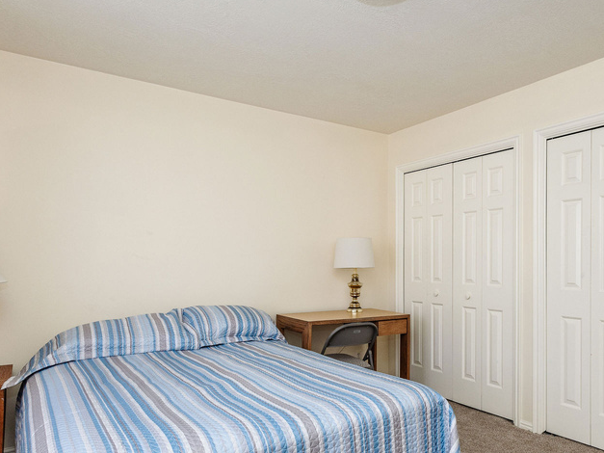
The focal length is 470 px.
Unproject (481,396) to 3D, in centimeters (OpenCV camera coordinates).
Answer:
(138, 131, 343)

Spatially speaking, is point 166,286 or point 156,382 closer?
point 156,382

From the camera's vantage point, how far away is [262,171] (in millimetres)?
3817

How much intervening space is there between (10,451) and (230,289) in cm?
164

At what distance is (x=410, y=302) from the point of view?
418 cm

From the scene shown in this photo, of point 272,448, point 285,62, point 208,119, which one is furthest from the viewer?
point 208,119

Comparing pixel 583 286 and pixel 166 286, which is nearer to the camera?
pixel 583 286

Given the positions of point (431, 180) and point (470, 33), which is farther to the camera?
point (431, 180)

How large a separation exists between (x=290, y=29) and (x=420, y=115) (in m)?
1.68

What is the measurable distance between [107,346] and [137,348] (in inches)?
6.2

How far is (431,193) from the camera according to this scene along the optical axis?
4.02 m

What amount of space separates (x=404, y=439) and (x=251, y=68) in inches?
93.7

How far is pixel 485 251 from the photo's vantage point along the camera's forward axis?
3477 mm

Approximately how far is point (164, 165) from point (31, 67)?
916 mm

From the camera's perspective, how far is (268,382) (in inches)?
81.7

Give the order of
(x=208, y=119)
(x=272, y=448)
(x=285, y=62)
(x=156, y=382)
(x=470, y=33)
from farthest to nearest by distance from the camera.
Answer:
(x=208, y=119) → (x=285, y=62) → (x=470, y=33) → (x=156, y=382) → (x=272, y=448)

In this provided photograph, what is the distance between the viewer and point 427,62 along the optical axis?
9.57 ft

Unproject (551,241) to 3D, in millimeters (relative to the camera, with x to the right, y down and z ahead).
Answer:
(1667, 100, 3015)

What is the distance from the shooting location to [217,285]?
3568 mm

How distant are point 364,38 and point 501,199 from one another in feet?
5.15

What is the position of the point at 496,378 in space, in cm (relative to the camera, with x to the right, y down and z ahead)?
(145, 113, 332)

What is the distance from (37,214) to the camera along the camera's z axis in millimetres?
3034

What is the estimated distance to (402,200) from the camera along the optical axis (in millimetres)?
4322
